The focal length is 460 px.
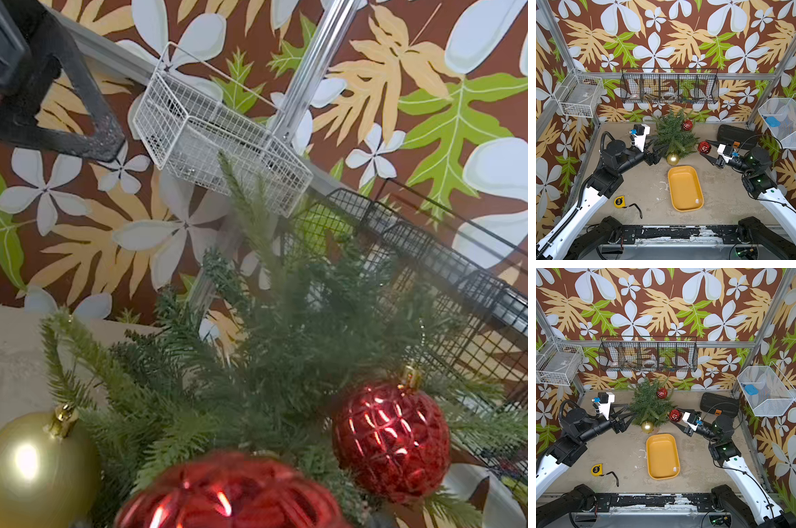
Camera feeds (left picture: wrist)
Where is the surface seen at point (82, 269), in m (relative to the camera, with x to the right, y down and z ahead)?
(-0.337, 0.011, 0.825)

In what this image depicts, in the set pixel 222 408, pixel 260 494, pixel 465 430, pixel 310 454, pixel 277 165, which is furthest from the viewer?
pixel 277 165

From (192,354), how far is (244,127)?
2.028ft

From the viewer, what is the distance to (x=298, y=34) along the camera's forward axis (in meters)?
0.840

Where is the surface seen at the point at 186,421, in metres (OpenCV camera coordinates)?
(-0.041, 0.076, 0.232)

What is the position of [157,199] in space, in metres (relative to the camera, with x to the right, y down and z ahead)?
(-0.200, -0.110, 0.841)

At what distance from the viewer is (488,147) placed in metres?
0.620

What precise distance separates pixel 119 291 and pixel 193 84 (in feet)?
1.273

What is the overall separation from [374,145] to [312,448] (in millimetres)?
599

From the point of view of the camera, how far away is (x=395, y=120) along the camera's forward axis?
2.398 feet

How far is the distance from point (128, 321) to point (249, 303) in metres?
0.722

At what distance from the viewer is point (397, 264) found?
0.653 m

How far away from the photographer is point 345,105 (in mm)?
814

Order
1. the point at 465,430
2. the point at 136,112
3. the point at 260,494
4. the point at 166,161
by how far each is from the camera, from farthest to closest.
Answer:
the point at 136,112, the point at 166,161, the point at 465,430, the point at 260,494

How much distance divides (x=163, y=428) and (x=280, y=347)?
0.083m

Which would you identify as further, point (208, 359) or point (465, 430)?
point (208, 359)

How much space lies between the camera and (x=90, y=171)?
2.446ft

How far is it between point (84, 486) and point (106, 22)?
62.8 cm

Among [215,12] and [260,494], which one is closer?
[260,494]

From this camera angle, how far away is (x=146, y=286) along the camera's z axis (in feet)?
3.023

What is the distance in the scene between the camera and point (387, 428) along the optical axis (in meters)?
0.212

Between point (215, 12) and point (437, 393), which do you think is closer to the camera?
point (437, 393)

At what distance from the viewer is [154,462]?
0.191 meters
